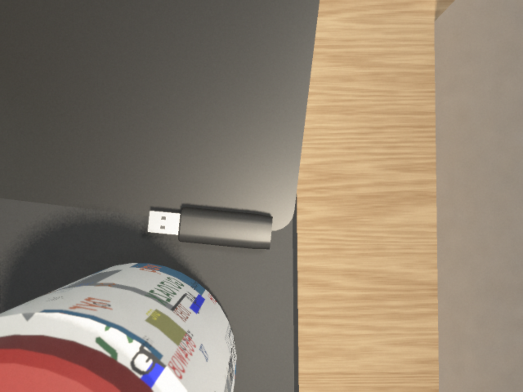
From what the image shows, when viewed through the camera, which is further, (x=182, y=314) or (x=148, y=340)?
(x=182, y=314)

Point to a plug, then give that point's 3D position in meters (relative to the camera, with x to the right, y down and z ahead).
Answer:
(214, 227), at (-0.018, 0.012, 0.212)

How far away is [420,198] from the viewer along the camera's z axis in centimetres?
108.2

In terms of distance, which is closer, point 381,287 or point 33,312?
point 33,312

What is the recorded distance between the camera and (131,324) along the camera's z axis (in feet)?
0.424

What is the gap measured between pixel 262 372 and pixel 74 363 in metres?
0.132

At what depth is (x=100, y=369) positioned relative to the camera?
0.106 m

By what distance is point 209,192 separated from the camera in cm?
22.4

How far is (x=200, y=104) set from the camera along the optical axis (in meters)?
0.224

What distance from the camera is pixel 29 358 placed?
10.2 centimetres

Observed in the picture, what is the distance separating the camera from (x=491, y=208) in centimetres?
82.3

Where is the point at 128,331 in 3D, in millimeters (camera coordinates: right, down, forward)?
(-29, 30, 123)

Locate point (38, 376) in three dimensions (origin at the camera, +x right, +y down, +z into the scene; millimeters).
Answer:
(-40, 32, 101)

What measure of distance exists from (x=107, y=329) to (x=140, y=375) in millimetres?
12

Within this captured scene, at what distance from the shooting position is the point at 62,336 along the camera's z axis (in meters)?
0.117

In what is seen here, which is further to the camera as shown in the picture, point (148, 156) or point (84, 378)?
point (148, 156)
